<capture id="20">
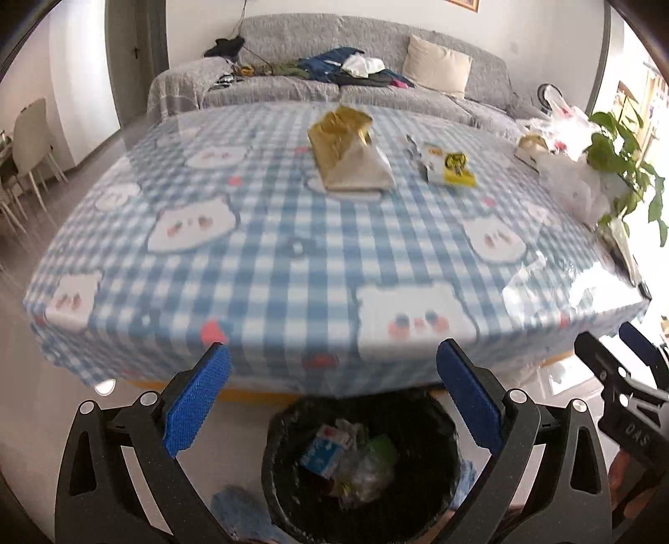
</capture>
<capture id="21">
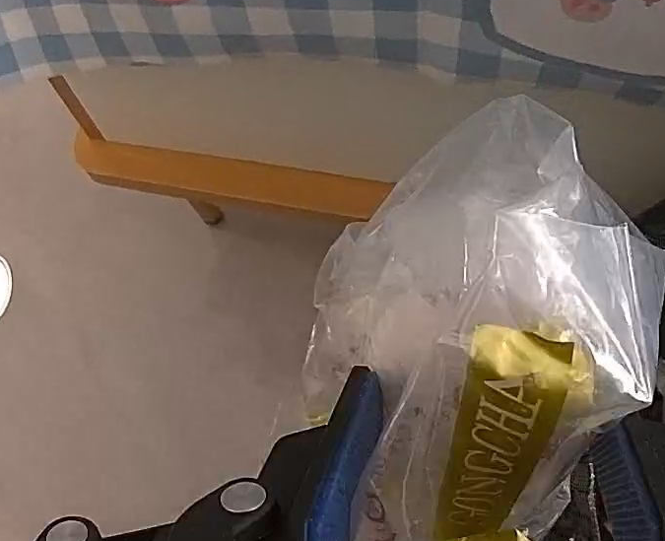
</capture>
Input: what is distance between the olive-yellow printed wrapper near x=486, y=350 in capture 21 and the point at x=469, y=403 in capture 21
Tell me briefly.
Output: Approximately 1.0 cm.
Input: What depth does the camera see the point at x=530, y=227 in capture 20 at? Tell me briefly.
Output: Approximately 28.6 cm.
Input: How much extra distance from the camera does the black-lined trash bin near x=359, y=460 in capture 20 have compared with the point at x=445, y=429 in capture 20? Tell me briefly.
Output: Just about 9.4 cm.
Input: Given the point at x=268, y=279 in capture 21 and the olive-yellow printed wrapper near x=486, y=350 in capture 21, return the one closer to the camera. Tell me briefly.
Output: The olive-yellow printed wrapper near x=486, y=350 in capture 21 is nearer the lens.
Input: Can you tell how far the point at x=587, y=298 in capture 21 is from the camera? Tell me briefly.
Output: I'd say 8.7 cm.
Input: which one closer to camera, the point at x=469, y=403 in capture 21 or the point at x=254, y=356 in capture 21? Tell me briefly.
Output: The closer one is the point at x=469, y=403 in capture 21.
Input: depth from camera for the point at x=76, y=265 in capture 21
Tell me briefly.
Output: About 57.4 cm.
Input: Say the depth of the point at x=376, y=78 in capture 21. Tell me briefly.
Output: 26.7 cm from the camera.
